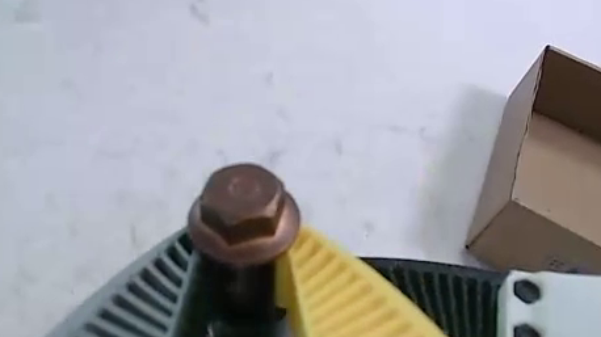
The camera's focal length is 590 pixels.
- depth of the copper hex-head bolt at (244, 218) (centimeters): 11.2
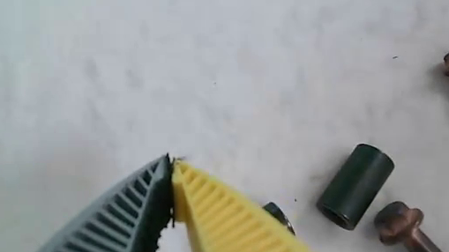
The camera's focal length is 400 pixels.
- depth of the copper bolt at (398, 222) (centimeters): 15.4
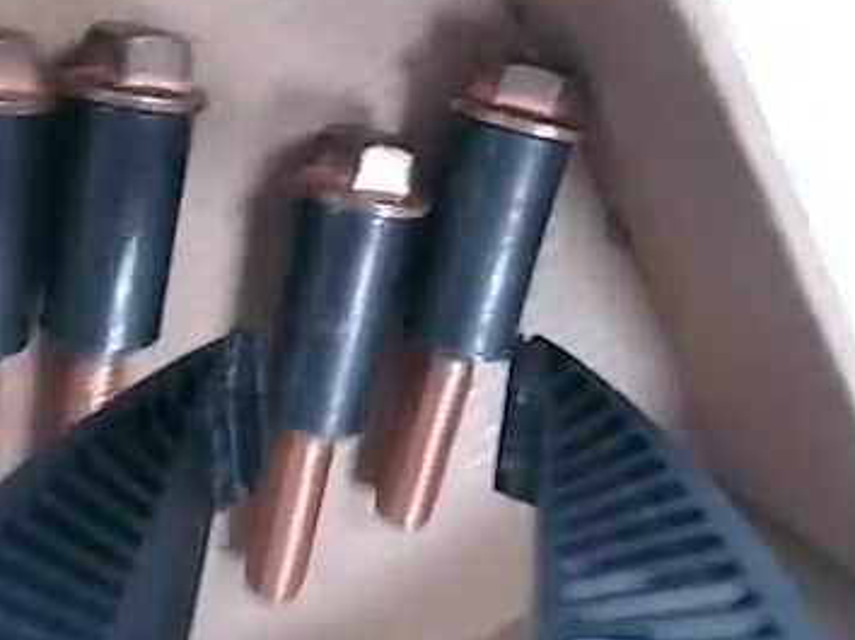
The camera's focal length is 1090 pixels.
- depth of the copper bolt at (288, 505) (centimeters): 16.7
